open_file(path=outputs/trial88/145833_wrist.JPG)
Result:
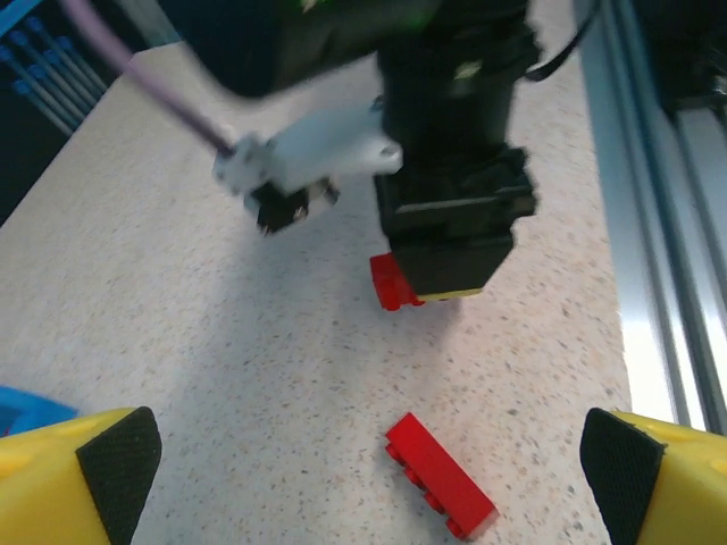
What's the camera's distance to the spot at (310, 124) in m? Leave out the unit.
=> 0.206
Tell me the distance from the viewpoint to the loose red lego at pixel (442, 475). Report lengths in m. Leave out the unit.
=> 0.221
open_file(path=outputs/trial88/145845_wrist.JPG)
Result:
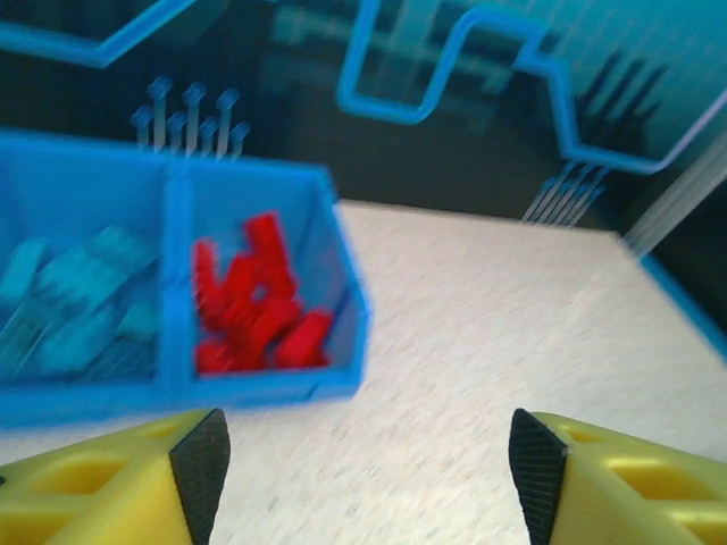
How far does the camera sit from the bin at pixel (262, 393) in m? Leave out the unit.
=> 0.359
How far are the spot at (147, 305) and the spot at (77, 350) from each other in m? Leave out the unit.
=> 0.065
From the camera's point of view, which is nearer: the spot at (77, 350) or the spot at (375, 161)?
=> spot at (77, 350)
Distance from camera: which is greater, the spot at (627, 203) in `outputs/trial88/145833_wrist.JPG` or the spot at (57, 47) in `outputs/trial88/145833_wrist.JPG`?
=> spot at (57, 47) in `outputs/trial88/145833_wrist.JPG`
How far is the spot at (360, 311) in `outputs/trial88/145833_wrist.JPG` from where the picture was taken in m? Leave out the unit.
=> 0.329
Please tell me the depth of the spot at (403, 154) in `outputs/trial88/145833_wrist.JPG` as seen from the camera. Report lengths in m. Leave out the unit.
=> 0.187
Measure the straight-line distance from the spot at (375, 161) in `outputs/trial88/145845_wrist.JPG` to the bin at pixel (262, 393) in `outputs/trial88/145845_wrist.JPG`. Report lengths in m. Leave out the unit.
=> 0.389
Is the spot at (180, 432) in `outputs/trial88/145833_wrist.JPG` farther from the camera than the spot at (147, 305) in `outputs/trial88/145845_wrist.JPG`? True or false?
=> False.
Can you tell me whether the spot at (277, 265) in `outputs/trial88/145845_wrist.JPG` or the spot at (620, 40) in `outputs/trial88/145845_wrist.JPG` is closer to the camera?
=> spot at (277, 265) in `outputs/trial88/145845_wrist.JPG`
